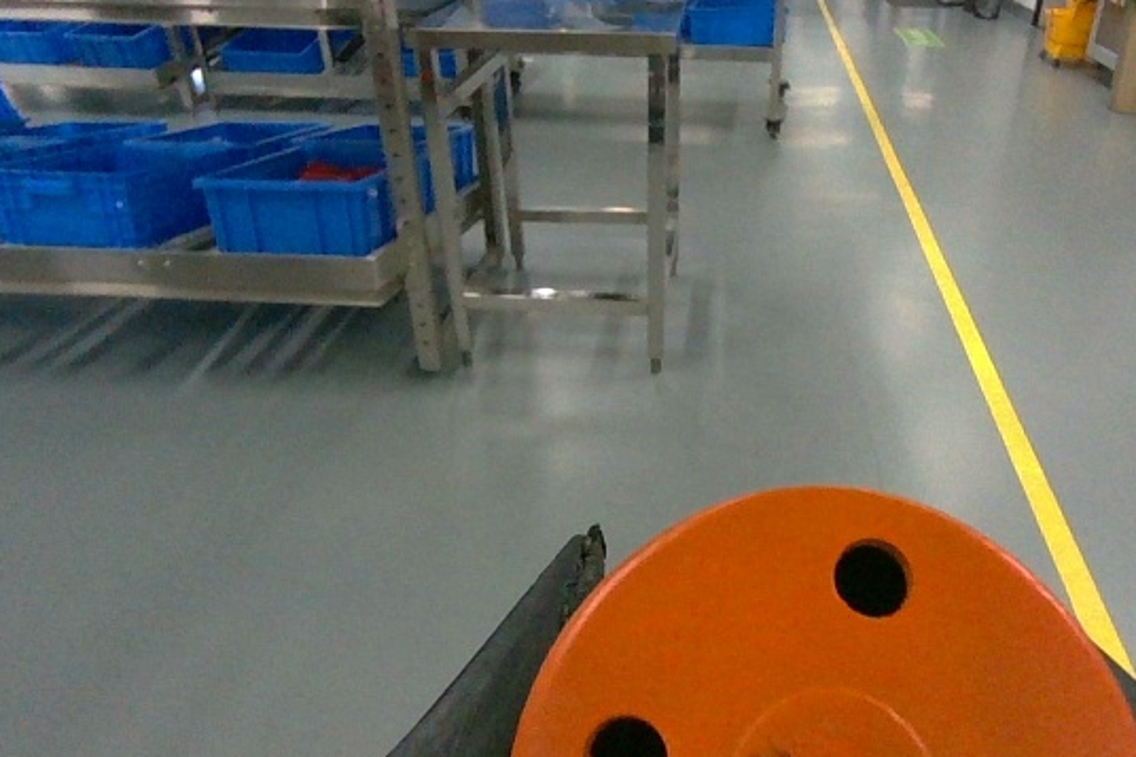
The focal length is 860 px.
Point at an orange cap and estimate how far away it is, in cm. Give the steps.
Location: (833, 722)
Edge pixels: (539, 671), (1111, 671)
Size in the image = 1111 - 539 = 572 px
Actual size ≈ 4.5 cm
Depth = focal length * actual size / size in the image = 860 * 4.5 / 572 = 6.8 cm
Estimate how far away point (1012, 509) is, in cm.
165.7
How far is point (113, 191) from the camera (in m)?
1.758
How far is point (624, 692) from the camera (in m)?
0.065
